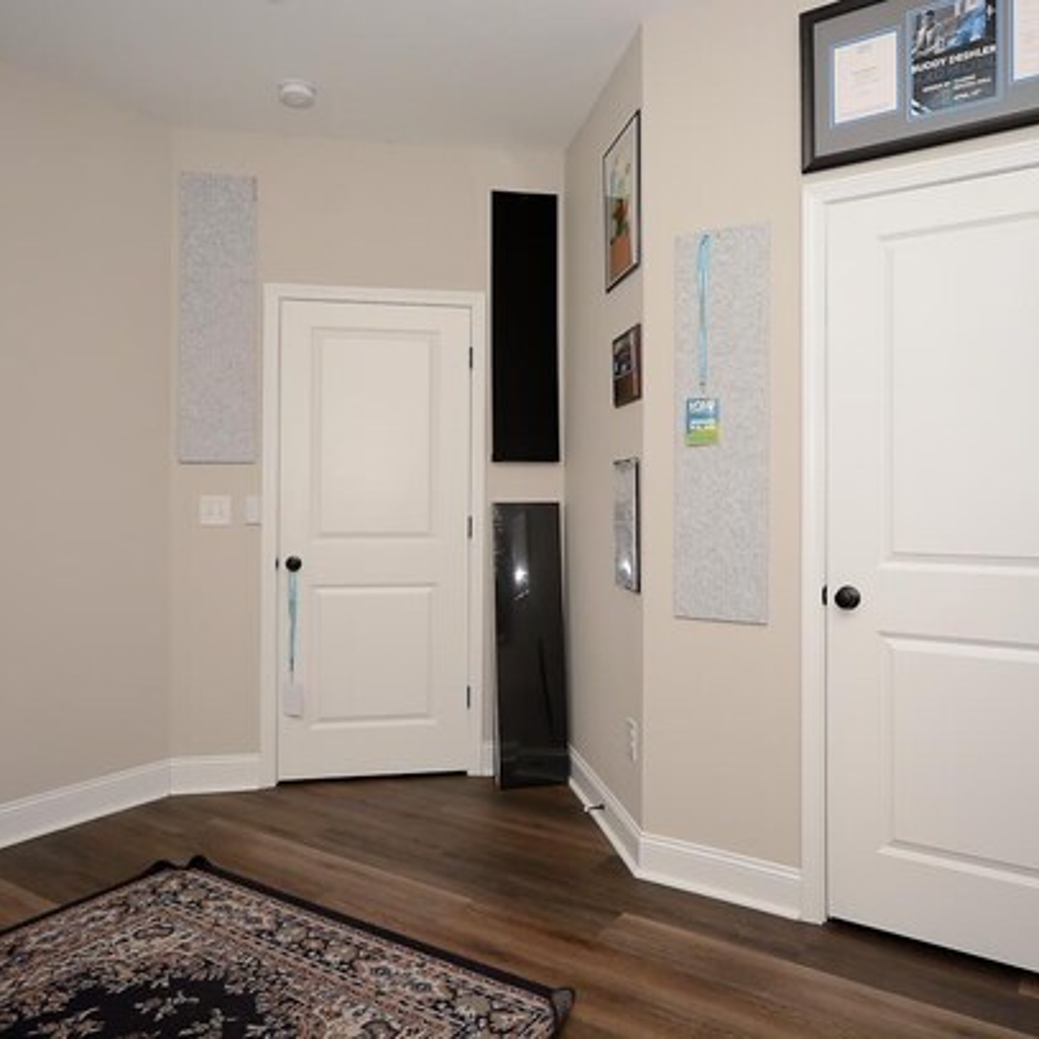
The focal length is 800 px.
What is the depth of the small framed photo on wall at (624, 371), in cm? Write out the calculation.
Endpoints: (626, 329), (626, 405)
Real size ≈ 27.4 cm
Size in the image = 405 − 329 = 76 px
Depth = focal length × real size ÷ size in the image = 800 × 27.4 ÷ 76 = 288.4 cm
